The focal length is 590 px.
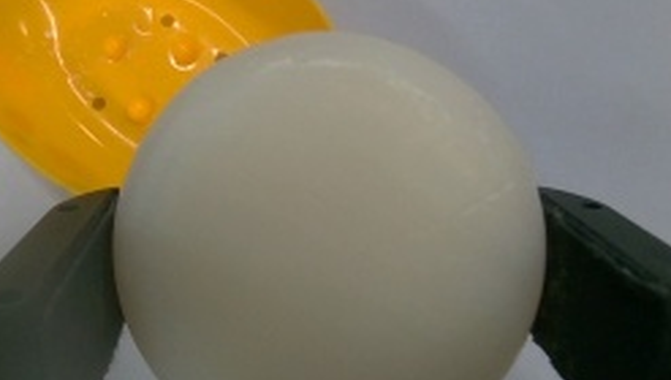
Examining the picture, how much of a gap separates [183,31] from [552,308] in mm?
125

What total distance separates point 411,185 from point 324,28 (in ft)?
0.255

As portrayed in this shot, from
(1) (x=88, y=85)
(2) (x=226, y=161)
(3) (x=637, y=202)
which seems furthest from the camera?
(3) (x=637, y=202)

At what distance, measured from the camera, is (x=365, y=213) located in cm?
7.6

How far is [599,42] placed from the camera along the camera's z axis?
0.194 metres

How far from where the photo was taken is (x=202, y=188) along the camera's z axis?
0.075 metres

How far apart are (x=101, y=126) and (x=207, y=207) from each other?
101 mm

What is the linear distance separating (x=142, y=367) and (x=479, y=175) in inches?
5.66

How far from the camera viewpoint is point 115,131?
162 millimetres

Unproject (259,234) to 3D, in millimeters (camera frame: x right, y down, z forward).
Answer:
(-10, 6, 75)

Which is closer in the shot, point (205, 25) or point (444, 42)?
point (205, 25)

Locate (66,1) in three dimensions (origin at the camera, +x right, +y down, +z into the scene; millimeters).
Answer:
(-78, -55, 163)

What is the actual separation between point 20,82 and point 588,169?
168mm

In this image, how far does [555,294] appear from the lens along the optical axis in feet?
0.290

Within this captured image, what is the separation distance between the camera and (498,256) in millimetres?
78

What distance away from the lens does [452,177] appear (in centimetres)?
7.7

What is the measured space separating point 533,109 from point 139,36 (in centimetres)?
12.2

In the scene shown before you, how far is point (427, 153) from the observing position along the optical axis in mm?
76

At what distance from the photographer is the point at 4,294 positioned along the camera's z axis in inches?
2.43

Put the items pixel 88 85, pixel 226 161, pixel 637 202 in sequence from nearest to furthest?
pixel 226 161 → pixel 88 85 → pixel 637 202

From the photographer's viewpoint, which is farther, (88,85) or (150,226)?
(88,85)

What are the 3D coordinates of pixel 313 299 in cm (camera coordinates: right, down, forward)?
(-0.3, 1.4, 7.6)

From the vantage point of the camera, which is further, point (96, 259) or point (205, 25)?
point (205, 25)
